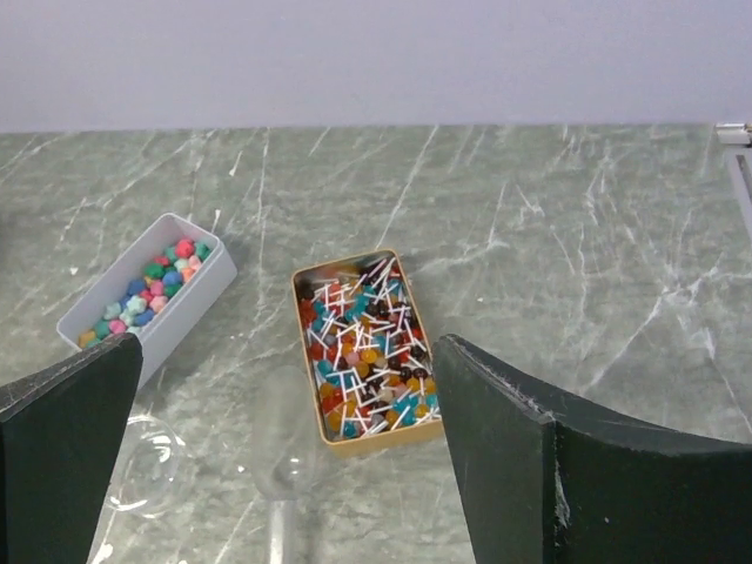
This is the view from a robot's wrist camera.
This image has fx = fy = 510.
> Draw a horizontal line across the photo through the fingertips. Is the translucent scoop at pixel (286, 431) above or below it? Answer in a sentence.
In the photo, the translucent scoop at pixel (286, 431) is below the fingertips.
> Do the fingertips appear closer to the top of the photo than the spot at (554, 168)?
Nope.
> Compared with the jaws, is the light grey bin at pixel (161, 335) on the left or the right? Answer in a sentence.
Relative to the end effector, the light grey bin at pixel (161, 335) falls on the left.
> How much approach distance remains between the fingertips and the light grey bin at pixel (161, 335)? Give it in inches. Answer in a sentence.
The forward distance from the fingertips along the gripper's pointing direction to the light grey bin at pixel (161, 335) is 9.0 inches.
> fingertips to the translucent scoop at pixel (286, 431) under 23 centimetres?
Nope.
